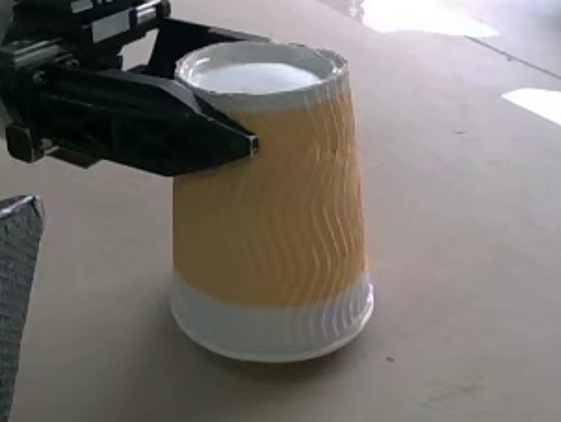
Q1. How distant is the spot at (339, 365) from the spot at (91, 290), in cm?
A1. approx. 9.4 cm

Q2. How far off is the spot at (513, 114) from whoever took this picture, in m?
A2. approx. 0.375 m

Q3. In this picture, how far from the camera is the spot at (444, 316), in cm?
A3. approx. 26.1 cm

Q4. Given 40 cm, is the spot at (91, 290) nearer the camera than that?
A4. yes

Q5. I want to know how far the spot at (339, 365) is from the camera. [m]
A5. approx. 0.247 m

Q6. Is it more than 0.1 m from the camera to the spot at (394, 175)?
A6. yes

